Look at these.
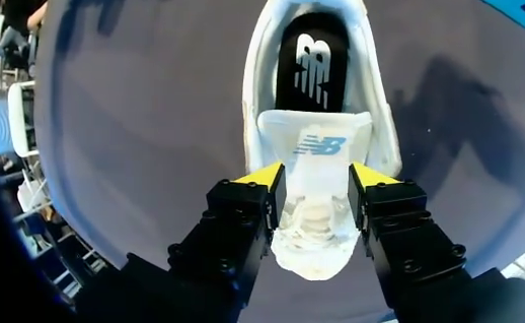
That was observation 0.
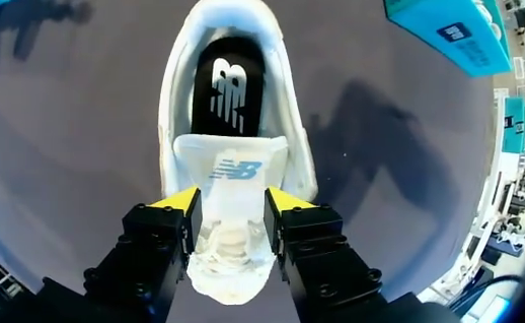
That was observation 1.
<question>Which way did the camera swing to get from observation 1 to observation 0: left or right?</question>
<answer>Left.</answer>
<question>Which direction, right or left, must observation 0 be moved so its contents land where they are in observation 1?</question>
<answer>Left.</answer>
